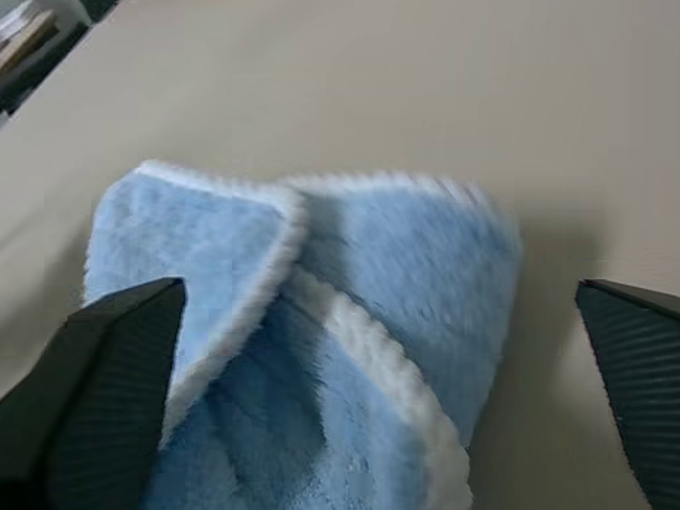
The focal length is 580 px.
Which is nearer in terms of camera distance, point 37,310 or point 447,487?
point 447,487

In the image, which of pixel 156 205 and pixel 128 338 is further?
pixel 156 205

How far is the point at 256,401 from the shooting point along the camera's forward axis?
0.14 metres

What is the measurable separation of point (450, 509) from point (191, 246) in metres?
0.10

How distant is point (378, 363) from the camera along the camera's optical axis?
11.7cm

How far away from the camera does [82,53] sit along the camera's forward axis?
621 mm

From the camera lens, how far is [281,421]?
135 mm

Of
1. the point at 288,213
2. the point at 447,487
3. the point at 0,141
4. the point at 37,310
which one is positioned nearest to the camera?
the point at 447,487

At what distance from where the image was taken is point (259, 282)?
0.14 meters

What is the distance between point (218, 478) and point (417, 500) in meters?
0.05

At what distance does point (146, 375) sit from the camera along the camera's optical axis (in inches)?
3.19

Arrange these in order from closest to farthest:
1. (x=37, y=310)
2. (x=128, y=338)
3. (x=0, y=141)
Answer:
(x=128, y=338), (x=37, y=310), (x=0, y=141)

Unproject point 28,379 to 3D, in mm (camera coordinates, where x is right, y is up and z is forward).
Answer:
(-36, -14, 66)

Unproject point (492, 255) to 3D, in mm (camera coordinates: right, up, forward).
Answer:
(36, 0, 137)

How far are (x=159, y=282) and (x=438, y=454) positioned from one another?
58 mm

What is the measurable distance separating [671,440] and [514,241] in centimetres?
7.1

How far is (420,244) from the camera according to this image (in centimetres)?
13.7

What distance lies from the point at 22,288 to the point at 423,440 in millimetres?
322

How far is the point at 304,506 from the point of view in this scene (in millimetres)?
123

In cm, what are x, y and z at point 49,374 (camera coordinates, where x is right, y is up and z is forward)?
(-3.3, -1.4, 6.5)

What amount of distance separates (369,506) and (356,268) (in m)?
0.05

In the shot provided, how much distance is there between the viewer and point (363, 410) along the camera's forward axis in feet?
0.39

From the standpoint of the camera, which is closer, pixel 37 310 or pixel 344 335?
pixel 344 335
